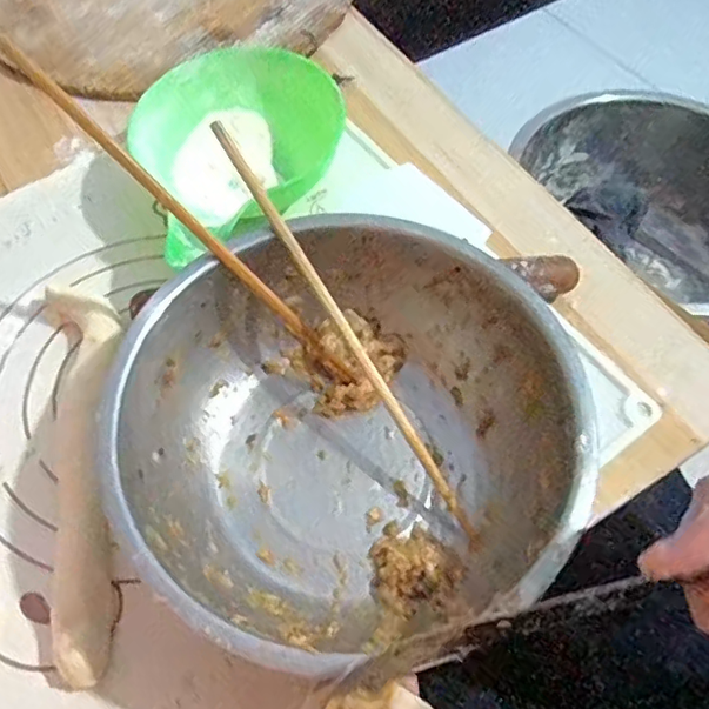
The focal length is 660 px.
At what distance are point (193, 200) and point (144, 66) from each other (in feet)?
0.53

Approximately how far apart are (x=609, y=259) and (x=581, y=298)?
4.4cm

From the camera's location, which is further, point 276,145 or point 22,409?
point 276,145

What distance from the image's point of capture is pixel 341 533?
0.36 metres

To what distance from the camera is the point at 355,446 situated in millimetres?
392

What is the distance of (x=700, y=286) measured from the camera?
0.74m

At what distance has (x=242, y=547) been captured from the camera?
1.157 ft

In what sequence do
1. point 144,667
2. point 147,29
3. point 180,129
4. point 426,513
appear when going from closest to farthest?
point 144,667
point 426,513
point 180,129
point 147,29

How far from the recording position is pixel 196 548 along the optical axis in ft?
1.11

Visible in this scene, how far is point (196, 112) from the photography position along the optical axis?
0.48 meters

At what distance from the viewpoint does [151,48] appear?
555 millimetres

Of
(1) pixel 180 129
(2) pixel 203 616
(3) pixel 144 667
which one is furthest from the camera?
(1) pixel 180 129

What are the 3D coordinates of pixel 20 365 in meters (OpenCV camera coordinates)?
(-0.210, 0.007, 0.413)

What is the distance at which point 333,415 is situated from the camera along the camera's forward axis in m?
0.40

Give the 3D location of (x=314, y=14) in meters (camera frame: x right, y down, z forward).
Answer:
(-0.036, -0.307, 0.587)

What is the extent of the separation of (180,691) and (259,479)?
111 mm

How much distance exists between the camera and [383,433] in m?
0.40

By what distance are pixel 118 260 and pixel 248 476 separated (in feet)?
0.61

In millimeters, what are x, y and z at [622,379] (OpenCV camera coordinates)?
(167, 15, 417)

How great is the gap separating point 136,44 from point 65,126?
0.10 m

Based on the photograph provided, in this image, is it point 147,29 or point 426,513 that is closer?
point 426,513

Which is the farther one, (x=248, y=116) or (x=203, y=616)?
(x=248, y=116)

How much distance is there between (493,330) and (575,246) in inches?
4.86
